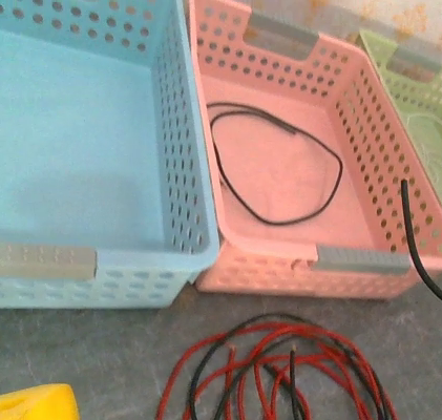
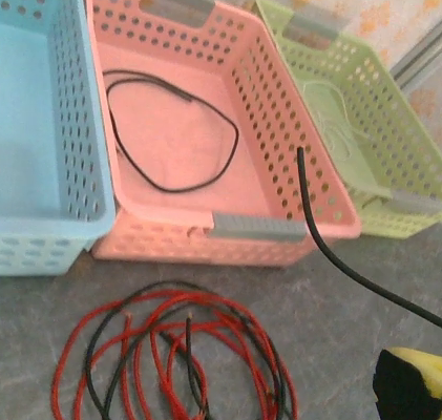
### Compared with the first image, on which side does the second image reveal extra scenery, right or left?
right

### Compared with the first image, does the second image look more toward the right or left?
right

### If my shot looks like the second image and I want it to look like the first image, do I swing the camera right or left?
left

